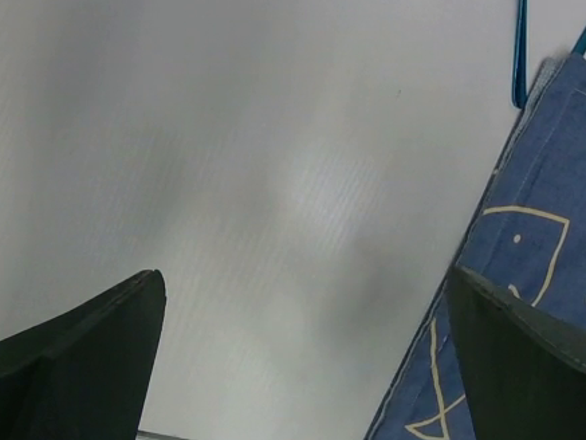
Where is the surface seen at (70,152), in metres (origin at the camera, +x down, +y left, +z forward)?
(-0.039, 0.127, 0.299)

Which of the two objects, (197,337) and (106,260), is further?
(197,337)

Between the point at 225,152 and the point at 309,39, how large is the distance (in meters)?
0.087

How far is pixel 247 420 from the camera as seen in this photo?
37.3 cm

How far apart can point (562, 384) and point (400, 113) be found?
29.0 cm

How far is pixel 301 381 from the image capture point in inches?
14.89

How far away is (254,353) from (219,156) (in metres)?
0.138

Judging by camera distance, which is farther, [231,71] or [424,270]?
[424,270]

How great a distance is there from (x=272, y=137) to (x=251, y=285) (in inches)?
3.87

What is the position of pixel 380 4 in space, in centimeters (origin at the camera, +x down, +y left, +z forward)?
(-13.7, -5.6, 33.1)

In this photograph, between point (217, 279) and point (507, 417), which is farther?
point (217, 279)

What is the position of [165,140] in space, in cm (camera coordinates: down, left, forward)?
(-4.8, 7.6, 31.2)

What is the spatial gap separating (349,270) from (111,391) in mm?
269

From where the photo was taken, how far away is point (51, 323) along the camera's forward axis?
0.103 meters

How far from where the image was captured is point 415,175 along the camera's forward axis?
0.367 metres

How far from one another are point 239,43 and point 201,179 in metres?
0.085

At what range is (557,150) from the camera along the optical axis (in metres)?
0.397

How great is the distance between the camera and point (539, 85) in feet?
1.246

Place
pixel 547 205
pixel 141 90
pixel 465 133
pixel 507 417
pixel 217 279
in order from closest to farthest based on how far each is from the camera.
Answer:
pixel 507 417, pixel 141 90, pixel 217 279, pixel 465 133, pixel 547 205

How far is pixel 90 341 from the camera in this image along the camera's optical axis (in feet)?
0.327

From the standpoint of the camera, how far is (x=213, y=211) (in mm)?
331

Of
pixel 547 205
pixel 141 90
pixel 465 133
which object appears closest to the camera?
pixel 141 90

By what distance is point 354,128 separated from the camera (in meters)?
0.346
